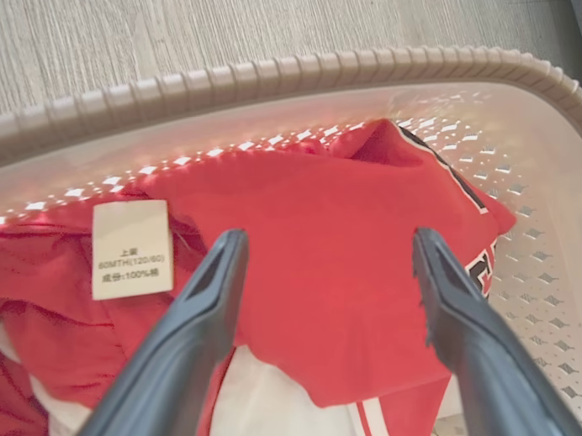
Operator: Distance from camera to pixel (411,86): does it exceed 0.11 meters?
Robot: Yes.
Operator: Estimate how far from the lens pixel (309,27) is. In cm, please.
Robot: 29.2
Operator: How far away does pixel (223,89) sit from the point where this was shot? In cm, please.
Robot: 11.3
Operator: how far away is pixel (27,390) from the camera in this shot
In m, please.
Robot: 0.150
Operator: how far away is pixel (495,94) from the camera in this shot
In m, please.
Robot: 0.156
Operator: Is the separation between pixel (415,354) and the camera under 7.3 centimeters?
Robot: No.
